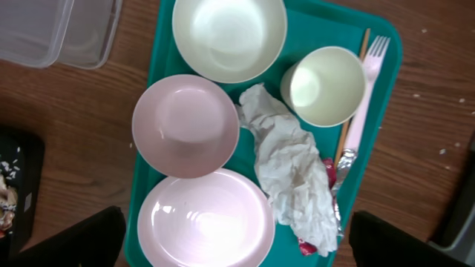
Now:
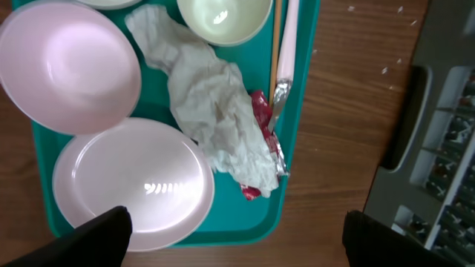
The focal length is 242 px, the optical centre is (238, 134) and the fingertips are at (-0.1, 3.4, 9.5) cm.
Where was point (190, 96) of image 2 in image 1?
[273, 157]
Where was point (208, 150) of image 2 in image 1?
[275, 204]
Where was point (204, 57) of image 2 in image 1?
[291, 127]
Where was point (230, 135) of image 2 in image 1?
[303, 196]
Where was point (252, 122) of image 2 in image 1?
[326, 188]
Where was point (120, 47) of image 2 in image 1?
[222, 109]
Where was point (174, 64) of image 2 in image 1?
[267, 131]
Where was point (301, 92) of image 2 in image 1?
[364, 163]
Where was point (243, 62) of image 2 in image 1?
[316, 133]
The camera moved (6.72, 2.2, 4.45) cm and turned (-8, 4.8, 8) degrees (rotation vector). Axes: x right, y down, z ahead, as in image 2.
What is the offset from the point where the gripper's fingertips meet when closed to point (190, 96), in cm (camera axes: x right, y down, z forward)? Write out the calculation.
In image 1: (273, 157)
Lens distortion: small
Corrected for the turn = (273, 157) rotated by (8, -4.8, -8) degrees = (253, 120)
Shift in x = 253 − 190 = 63 px
Pixels from centre = 253 − 238 = 15 px
Depth = (focal length × move right − pixels from centre × move ahead) / shift = (242 × 6.72 − 15 × 4.45) / 63 = (1626.24 − 66.75) / 63 = 1559.49 / 63 = 24.8 cm
Right of the camera = (x − centre x) × depth / focal length = (190 − 238) × 24.8 / 242 = -4.9 cm
Down from the camera = (y − centre y) × depth / focal length = (96 − 134) × 24.8 / 242 = -3.9 cm
From the fingertips = (right, down, depth) − fingertips = (-4.9, -3.9, 24.8) − (-0.1, 3.4, 9.5) = (-4.8, -7.3, 15.3) cm
Is that point where the fingertips would close? no
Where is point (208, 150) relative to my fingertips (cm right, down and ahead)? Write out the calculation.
In image 1: (275, 204)
Lens distortion: small
Corrected for the turn = (275, 204) rotated by (8, -4.8, -8) degrees = (260, 164)
Shift in x = 260 − 208 = 52 px
Pixels from centre = 260 − 238 = 22 px
Depth = (focal length × move right − pixels from centre × move ahead) / shift = (242 × 6.72 − 22 × 4.45) / 52 = (1626.24 − 97.9) / 52 = 1528.34 / 52 = 29.4 cm
Right of the camera = (x − centre x) × depth / focal length = (208 − 238) × 29.4 / 242 = -3.6 cm
Down from the camera = (y − centre y) × depth / focal length = (150 − 134) × 29.4 / 242 = 1.9 cm
From the fingertips = (right, down, depth) − fingertips = (-3.6, 1.9, 29.4) − (-0.1, 3.4, 9.5) = (-3.5, -1.5, 19.9) cm
Is that point where the fingertips would close? no
